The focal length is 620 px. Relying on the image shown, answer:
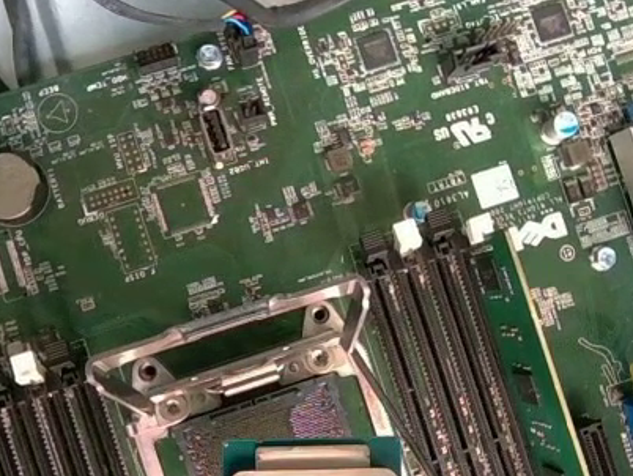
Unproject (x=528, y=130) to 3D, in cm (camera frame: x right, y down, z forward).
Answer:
(6.8, -3.4, 20.9)

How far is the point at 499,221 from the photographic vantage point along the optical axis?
0.204 meters

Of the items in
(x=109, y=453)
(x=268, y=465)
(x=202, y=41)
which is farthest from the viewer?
(x=202, y=41)

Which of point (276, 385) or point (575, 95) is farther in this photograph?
point (575, 95)

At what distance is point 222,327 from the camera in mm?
188

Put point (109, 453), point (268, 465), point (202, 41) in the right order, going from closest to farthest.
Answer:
1. point (268, 465)
2. point (109, 453)
3. point (202, 41)

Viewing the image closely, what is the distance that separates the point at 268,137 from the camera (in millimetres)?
199

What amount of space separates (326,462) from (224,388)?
47mm

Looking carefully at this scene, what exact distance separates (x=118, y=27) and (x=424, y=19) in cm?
10.2

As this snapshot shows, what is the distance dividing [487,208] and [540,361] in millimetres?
55

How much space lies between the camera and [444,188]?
0.203 metres

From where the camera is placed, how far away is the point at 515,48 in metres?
0.211

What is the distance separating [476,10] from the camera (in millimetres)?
212

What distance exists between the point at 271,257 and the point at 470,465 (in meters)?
0.089

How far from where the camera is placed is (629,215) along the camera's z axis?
209 mm

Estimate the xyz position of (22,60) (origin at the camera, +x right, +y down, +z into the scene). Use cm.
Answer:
(-9.8, -5.9, 20.8)

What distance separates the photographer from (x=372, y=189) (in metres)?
0.201

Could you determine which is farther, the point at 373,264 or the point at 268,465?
the point at 373,264

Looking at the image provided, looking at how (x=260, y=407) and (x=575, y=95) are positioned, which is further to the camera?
(x=575, y=95)

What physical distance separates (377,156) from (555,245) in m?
0.064

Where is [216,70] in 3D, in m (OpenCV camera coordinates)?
(-0.032, -0.052, 0.200)

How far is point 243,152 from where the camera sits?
19.7cm

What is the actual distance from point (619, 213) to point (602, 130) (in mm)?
28
